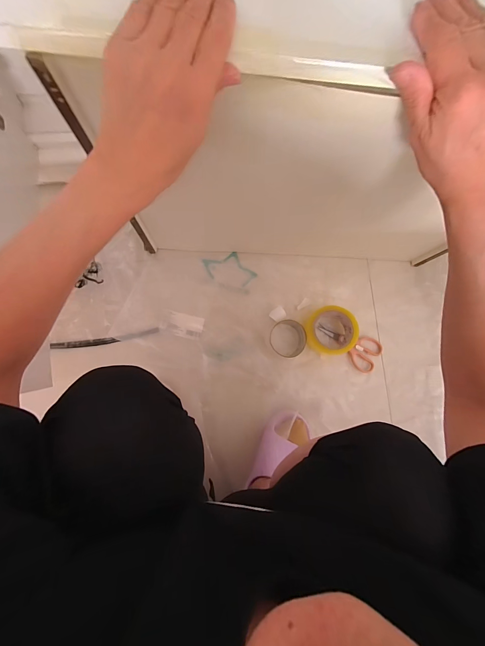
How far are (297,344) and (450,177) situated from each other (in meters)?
0.402

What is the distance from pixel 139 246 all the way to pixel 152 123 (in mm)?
393

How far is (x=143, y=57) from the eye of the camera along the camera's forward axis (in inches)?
7.18

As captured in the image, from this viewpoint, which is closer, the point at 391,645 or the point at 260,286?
the point at 391,645

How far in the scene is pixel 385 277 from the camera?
61.8cm

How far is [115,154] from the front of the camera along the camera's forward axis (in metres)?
0.208

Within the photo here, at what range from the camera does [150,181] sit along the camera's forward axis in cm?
22.2

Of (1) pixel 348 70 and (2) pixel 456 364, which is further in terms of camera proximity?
(2) pixel 456 364

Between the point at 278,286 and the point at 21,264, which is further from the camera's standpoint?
the point at 278,286

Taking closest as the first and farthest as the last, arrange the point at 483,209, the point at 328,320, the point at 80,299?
the point at 483,209 < the point at 80,299 < the point at 328,320

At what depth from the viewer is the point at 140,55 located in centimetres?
18.3

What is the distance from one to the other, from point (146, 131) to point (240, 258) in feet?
1.377

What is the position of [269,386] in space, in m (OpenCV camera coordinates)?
(0.055, 0.130, 0.566)

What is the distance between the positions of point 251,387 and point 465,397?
35.9 cm

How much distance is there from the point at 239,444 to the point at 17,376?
1.384 ft

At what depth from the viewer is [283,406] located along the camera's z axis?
56.5cm

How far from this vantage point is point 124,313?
0.531m

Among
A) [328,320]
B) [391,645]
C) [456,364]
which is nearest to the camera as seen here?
[391,645]

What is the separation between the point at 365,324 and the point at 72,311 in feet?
1.996

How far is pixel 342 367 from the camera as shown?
23.45 inches

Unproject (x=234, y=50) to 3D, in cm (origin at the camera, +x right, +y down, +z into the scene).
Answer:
(-0.6, -21.1, 21.3)

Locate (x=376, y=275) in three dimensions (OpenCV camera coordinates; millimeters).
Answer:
(300, -106, 617)

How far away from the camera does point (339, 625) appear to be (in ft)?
0.258
